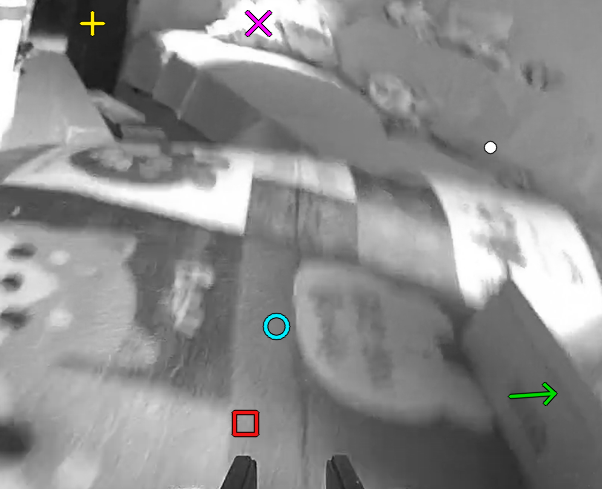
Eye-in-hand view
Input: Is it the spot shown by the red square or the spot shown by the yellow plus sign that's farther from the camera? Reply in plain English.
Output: My answer is the spot shown by the yellow plus sign.
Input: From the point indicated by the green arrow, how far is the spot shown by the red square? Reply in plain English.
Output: The distance is about 0.17m.
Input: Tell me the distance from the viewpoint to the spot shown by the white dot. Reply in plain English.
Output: Approximately 1.45m.
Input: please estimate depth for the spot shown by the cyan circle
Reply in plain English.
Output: I'd say 0.32m.
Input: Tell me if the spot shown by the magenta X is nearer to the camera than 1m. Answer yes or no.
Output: No.
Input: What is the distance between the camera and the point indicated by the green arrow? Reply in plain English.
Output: Approximately 0.27m.
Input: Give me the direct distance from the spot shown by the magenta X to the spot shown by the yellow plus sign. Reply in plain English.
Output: Around 0.73m, point to point.
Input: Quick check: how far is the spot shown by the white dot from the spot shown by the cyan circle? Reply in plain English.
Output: Roughly 1.29m in a straight line.
